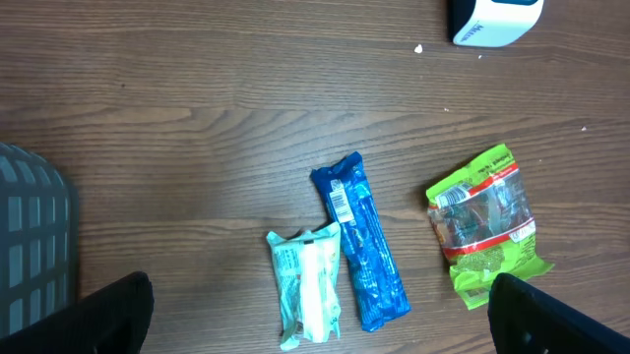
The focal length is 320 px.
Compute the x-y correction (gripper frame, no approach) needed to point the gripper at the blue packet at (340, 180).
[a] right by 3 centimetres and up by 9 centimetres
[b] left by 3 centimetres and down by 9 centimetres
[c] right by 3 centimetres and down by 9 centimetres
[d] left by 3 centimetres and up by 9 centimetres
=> [c]
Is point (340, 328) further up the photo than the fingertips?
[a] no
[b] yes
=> [a]
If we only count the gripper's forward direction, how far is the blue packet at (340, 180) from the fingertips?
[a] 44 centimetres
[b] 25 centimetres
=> [b]
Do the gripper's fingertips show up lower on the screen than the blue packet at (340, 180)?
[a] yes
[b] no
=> [a]
